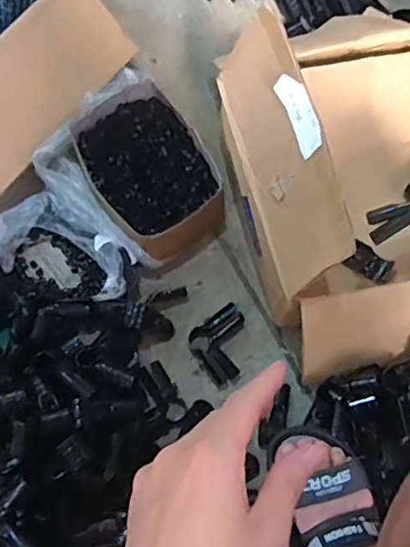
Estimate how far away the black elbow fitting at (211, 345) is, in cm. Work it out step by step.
Endpoints: (226, 305), (226, 388)
Real size ~ 11.1 cm
Size in pixels = 388 - 305 = 83 px
Focal length ~ 610 px
Distance from the camera = focal length * real size / size in pixels = 610 * 11.1 / 83 = 81.6 cm
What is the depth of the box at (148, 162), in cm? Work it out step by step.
Endpoints: (97, 103), (204, 247)
Real size ~ 24.8 cm
Size in pixels = sqrt((204 - 97)**2 + (247 - 103)**2) = 179 px
Distance from the camera = focal length * real size / size in pixels = 610 * 24.8 / 179 = 84.5 cm
